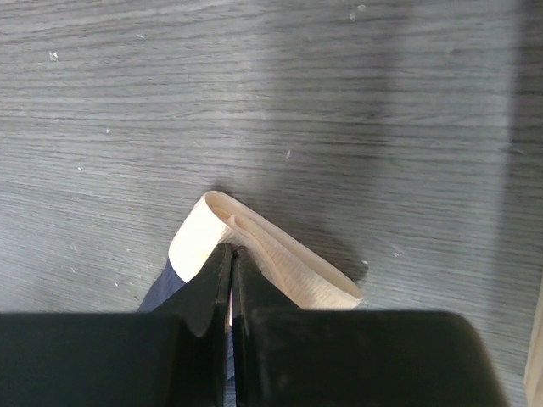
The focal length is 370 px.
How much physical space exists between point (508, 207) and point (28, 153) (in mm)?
206

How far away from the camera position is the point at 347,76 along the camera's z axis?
0.11m

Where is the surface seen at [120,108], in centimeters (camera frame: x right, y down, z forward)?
(-6.1, -3.9, 14.3)

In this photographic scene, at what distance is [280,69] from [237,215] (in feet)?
0.19

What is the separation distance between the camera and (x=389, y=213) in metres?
0.13

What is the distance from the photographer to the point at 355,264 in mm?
145

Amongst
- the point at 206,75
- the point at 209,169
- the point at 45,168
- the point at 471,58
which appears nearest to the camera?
the point at 471,58

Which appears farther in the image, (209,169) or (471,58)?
(209,169)

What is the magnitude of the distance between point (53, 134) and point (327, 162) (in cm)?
12.9

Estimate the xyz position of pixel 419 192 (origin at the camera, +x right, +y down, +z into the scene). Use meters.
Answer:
(0.047, -0.004, 0.121)

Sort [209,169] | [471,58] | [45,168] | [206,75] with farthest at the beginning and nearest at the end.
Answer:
[45,168]
[209,169]
[206,75]
[471,58]

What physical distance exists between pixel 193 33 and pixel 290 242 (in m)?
0.08

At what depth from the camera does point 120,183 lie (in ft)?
0.54

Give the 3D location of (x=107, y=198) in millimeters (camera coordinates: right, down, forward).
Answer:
(-81, -2, 174)

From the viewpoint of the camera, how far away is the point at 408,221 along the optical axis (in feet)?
0.42

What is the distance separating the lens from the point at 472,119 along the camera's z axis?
10.6 cm

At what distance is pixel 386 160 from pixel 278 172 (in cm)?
3.7

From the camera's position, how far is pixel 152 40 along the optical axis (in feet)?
0.41

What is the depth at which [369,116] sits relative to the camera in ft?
0.38

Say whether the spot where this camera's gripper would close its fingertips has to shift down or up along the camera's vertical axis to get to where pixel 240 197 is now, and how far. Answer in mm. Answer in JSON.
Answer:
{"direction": "up", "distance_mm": 22}

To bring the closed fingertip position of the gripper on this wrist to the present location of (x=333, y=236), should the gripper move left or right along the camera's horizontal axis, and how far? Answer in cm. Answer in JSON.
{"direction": "right", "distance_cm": 4.0}

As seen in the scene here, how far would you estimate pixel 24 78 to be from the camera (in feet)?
0.50

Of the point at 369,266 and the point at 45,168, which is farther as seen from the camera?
the point at 45,168

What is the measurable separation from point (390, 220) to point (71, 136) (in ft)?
0.46

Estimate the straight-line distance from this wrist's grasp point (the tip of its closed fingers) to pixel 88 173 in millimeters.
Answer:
82

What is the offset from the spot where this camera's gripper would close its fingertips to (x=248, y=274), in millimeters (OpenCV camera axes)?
(10, 1, -41)

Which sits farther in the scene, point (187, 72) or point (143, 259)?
point (143, 259)
